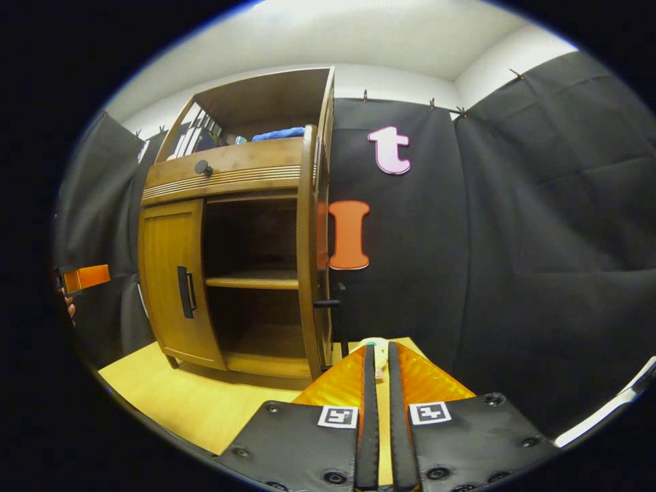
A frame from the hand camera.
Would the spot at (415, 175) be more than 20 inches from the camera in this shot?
yes
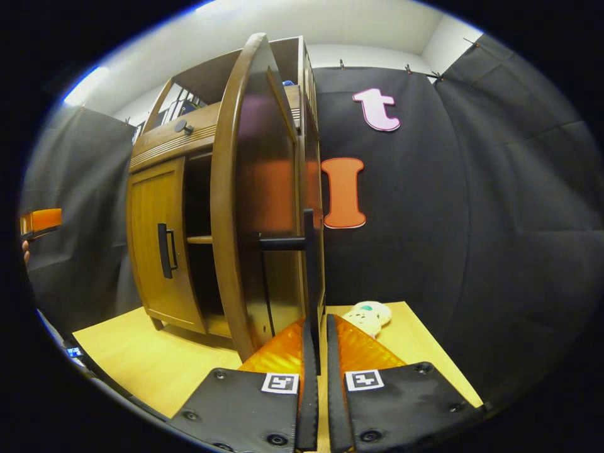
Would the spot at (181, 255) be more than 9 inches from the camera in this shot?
yes
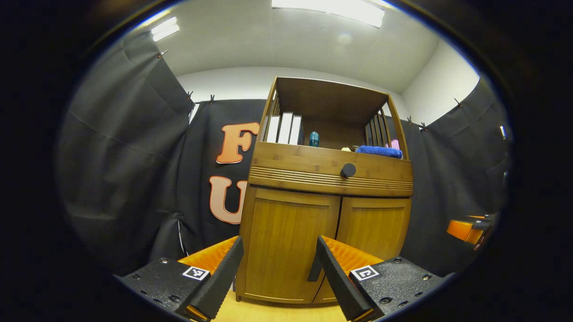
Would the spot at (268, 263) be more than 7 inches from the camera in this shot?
yes
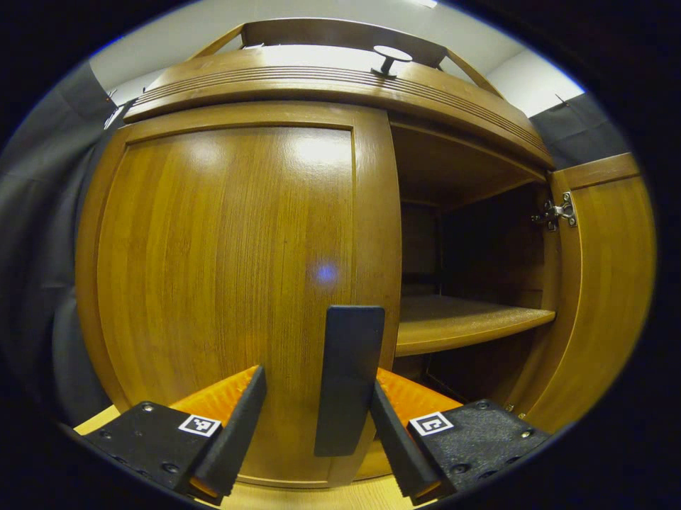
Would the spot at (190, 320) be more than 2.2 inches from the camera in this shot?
yes
